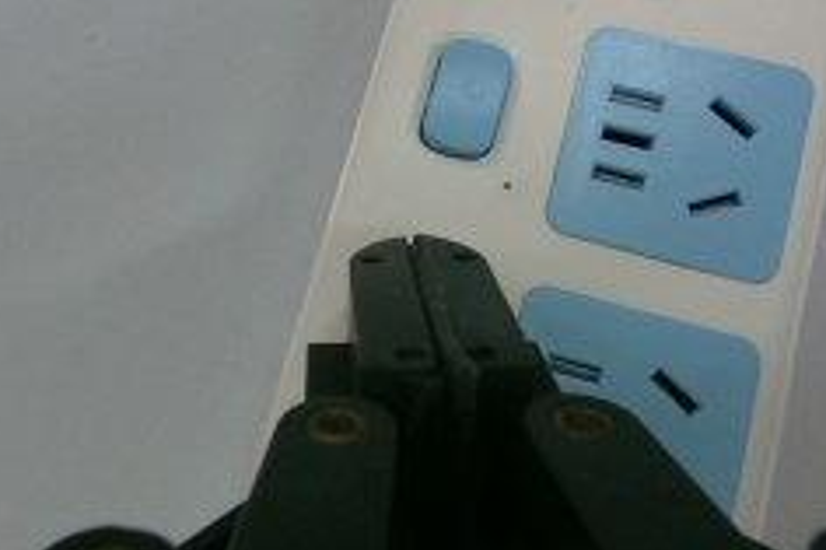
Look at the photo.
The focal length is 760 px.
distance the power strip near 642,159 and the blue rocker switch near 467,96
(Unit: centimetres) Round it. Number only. 3
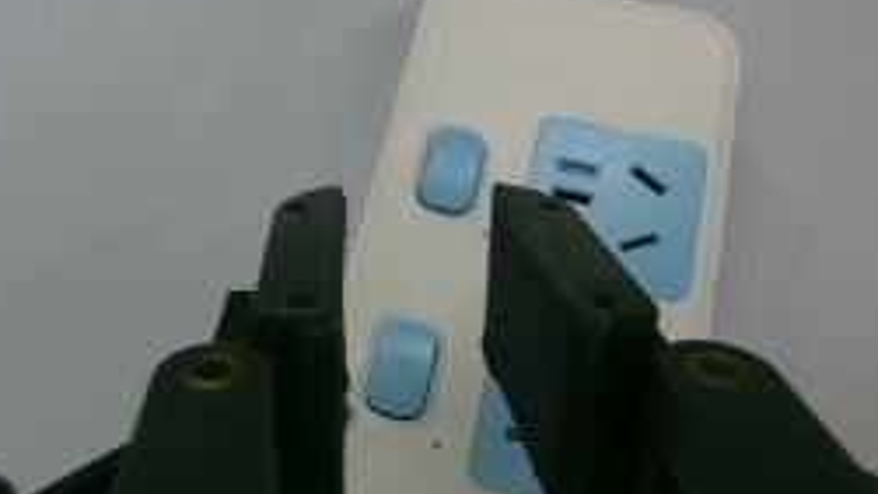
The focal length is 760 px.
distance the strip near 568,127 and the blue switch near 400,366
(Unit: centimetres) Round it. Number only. 6
